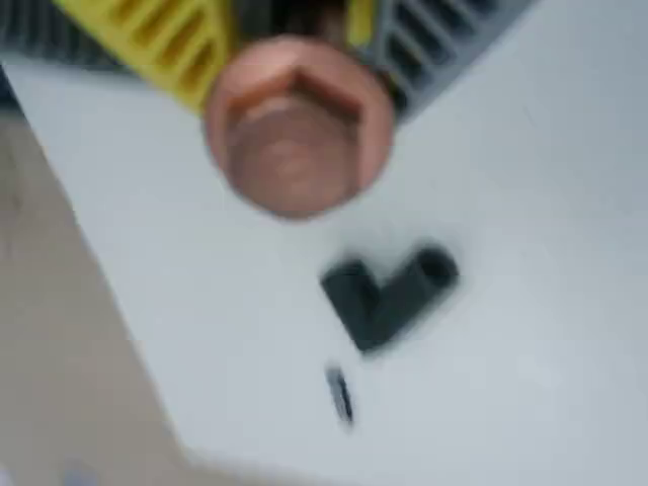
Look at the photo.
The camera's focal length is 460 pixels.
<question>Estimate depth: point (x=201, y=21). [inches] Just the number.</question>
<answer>3.0</answer>
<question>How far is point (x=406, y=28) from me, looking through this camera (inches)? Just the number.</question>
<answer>2.9</answer>
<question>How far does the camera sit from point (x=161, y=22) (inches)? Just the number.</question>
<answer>3.0</answer>
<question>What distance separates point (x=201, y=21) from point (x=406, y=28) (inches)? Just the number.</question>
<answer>1.3</answer>
